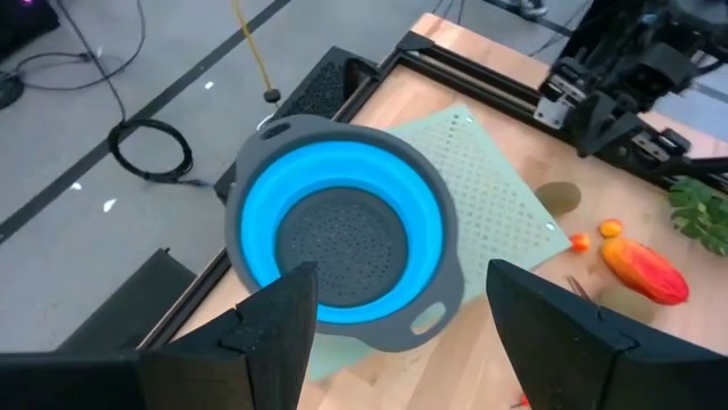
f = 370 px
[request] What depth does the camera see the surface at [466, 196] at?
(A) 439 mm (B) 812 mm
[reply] A
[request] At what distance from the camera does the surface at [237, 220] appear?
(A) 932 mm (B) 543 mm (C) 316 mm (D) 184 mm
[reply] C
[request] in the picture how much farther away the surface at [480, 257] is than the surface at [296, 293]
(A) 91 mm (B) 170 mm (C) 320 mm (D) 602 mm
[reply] C
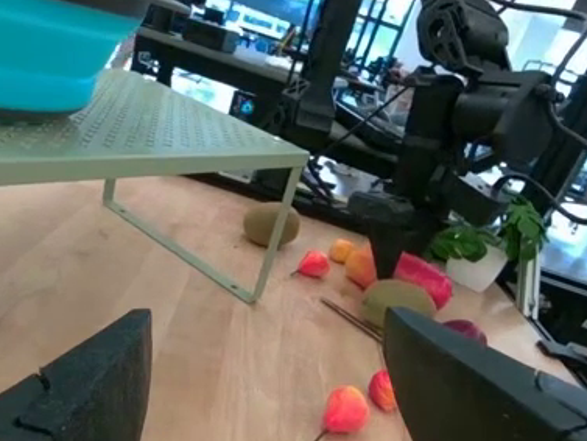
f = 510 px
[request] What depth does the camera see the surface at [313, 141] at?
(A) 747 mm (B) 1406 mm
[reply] A
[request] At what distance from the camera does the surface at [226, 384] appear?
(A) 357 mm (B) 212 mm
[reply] A
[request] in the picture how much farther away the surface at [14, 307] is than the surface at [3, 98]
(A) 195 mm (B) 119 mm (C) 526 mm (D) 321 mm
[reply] B
